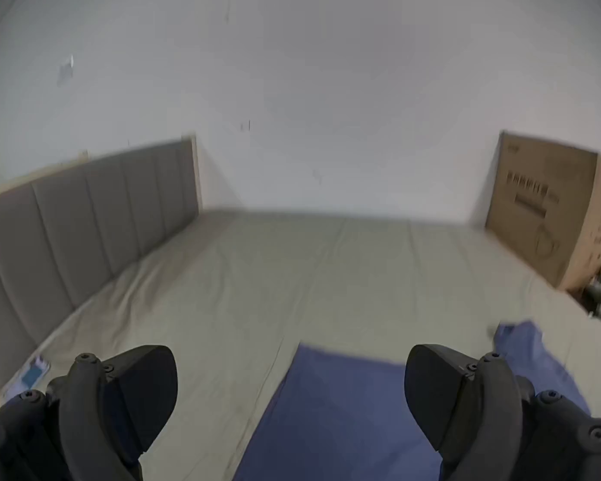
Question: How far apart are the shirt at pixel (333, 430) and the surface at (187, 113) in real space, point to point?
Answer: 1.302 metres

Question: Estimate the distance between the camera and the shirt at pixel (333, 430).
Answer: 0.294 metres

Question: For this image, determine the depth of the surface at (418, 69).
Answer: 0.811 metres

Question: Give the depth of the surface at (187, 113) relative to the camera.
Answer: 1.010 metres

